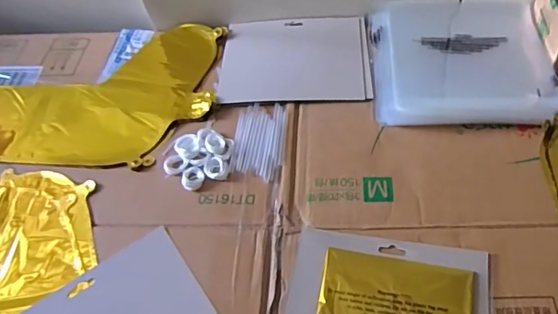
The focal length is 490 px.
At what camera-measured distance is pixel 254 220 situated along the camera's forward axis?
0.544m

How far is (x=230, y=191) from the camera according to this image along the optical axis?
1.872 ft

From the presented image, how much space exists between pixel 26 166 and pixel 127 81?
164mm

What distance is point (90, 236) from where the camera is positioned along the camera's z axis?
0.560 m

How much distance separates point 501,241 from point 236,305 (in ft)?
0.914

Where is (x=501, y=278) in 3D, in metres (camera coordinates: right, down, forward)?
(0.223, 0.121, 0.470)

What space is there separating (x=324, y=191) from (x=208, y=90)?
0.732ft

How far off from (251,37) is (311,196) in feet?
0.948

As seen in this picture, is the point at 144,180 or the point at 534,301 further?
the point at 144,180

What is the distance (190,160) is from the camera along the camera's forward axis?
0.592 metres

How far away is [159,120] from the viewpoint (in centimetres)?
64.1

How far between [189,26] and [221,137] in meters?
0.224

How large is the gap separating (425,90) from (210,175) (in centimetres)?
28.6

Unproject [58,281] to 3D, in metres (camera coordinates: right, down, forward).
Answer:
(-0.228, 0.130, 0.544)

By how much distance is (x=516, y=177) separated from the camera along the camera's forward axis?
0.530m

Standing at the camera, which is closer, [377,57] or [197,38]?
[377,57]

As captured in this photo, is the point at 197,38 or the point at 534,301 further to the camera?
the point at 197,38

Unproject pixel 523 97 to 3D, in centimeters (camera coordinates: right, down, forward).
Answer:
(30.3, -7.4, 57.2)

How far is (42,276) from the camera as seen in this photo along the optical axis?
0.546m

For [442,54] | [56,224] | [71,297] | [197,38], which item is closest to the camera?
[71,297]

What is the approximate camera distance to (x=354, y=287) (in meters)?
0.480

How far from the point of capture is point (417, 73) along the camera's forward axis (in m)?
0.619

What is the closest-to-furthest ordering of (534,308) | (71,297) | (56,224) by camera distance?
(534,308) < (71,297) < (56,224)
